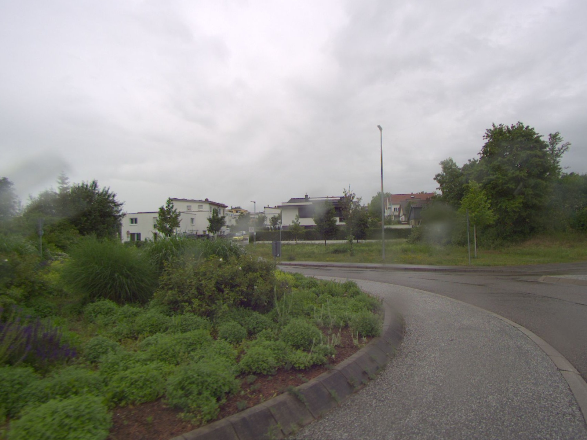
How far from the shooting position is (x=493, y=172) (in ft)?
103

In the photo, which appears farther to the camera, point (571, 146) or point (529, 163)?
point (571, 146)

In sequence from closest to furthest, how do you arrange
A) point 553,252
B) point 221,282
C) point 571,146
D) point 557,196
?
1. point 221,282
2. point 553,252
3. point 557,196
4. point 571,146

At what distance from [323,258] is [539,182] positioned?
65.3 feet

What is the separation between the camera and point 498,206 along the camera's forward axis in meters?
31.2

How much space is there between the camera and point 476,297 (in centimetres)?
892

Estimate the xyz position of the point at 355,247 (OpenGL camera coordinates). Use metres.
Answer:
(5.83, -2.51, -34.08)

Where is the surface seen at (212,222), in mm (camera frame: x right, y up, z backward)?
(-15968, -452, -71408)

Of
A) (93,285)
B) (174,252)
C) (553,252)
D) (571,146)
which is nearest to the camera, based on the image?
(93,285)

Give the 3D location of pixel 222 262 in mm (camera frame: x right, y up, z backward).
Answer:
(-1214, -699, -6152)

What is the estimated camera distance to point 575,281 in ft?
40.5

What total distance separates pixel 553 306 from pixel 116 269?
29.3 feet

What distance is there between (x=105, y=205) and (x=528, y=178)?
3939 centimetres

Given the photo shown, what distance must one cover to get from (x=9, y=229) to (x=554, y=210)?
1780 inches

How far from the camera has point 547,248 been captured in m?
26.2

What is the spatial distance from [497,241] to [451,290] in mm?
24244

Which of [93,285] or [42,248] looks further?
[42,248]

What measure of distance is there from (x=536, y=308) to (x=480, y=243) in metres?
27.1

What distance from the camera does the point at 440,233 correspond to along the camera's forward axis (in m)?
38.2

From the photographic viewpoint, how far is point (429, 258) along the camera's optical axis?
21.0 metres

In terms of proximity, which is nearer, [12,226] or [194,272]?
[194,272]

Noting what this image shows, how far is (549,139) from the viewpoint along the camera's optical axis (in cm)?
3651

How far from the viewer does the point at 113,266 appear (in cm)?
622
